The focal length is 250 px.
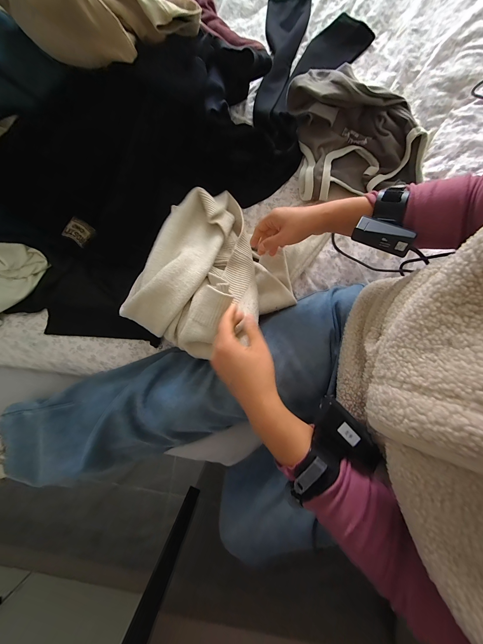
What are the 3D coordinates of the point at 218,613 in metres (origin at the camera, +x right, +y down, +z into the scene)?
(-0.065, 0.849, 0.813)

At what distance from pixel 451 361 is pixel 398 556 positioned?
0.18 metres

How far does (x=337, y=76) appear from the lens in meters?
0.45

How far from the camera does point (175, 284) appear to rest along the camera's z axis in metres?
0.41

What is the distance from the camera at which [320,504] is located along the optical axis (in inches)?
10.26

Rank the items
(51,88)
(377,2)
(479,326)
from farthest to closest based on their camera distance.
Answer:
(377,2)
(51,88)
(479,326)

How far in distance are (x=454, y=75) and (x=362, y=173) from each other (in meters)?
0.31

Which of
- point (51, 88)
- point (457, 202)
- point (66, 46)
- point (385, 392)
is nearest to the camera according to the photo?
point (385, 392)

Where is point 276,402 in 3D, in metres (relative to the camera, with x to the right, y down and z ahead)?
(0.040, 0.089, 0.290)

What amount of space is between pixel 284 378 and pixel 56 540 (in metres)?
1.09

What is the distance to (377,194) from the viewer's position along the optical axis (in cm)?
31.7

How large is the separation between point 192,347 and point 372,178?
522 millimetres

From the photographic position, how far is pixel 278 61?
57.0cm

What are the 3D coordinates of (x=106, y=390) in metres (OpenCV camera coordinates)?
(-0.257, 0.125, 0.495)

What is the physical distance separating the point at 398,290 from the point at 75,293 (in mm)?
566

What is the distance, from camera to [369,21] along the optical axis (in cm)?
56.9

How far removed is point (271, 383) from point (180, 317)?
0.20 metres

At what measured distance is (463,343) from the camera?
167 mm

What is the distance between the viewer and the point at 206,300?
0.37 meters

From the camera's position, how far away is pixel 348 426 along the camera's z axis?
0.896 feet

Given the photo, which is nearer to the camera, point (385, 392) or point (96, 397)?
point (385, 392)

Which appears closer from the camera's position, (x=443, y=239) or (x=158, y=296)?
(x=443, y=239)
